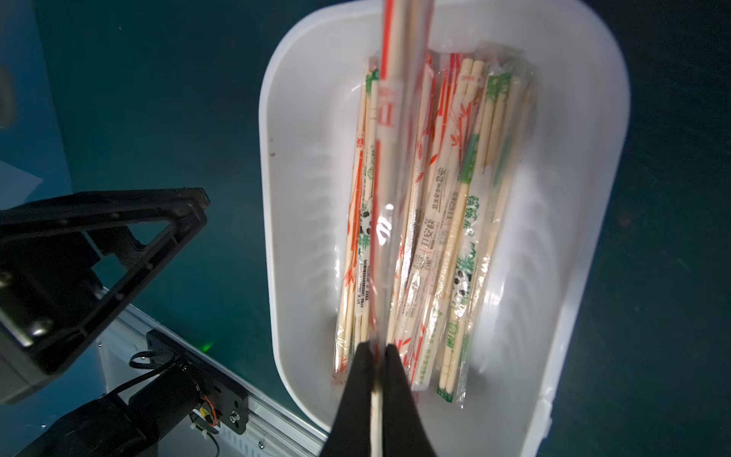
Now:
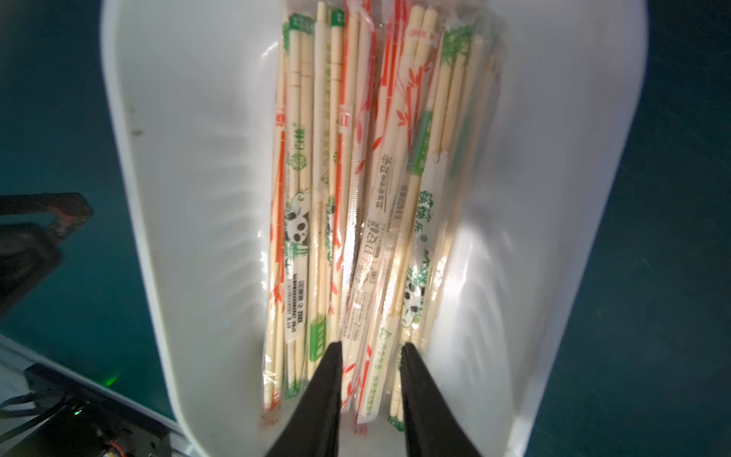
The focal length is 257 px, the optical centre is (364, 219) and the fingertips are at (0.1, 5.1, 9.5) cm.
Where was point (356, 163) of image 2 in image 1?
[417, 174]
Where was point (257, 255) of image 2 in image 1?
[332, 247]
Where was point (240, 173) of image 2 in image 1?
[324, 182]
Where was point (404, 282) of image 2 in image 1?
[454, 270]
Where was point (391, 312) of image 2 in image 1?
[443, 295]
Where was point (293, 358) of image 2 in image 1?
[359, 330]
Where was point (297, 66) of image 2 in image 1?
[375, 104]
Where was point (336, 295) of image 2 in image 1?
[397, 279]
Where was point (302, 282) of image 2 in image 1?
[370, 267]
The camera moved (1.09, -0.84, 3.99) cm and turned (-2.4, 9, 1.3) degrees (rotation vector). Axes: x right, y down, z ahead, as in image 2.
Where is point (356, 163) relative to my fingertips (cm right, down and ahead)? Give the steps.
In image 1: (417, 174)
Lens distortion: small
Corrected for the turn = (417, 174) rotated by (2.4, -9, -1.3) degrees = (375, 163)
Shift in x = 375 - 356 = 19 px
Pixels from centre = 375 - 364 = 11 px
Depth = (focal length * move right - pixels from centre * move ahead) / shift = (257 * 1.09 - 11 * 3.99) / 19 = (280.13 - 43.89) / 19 = 236.24 / 19 = 12.4 cm
Right of the camera ≈ -0.4 cm
Down from the camera ≈ -2.5 cm
Offset = (right, down, depth) - fingertips = (-0.4, -2.5, 12.4) - (0.1, 5.1, 9.5) = (-0.5, -7.6, 2.9) cm
Between the fingers? no
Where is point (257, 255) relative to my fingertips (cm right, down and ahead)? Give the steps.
In image 1: (332, 247)
Lens distortion: small
Corrected for the turn = (332, 247) rotated by (2.4, -9, -1.3) degrees = (291, 238)
Shift in x = 291 - 257 = 34 px
Pixels from centre = 291 - 364 = -73 px
Depth = (focal length * move right - pixels from centre * move ahead) / shift = (257 * 1.09 - (-73) * 3.99) / 34 = (280.13 - (-291.27)) / 34 = 571.4 / 34 = 16.8 cm
Right of the camera ≈ -7.0 cm
Down from the camera ≈ 2.2 cm
Offset = (right, down, depth) - fingertips = (-7.0, 2.2, 16.8) - (0.1, 5.1, 9.5) = (-7.1, -2.9, 7.3) cm
Between the fingers? no
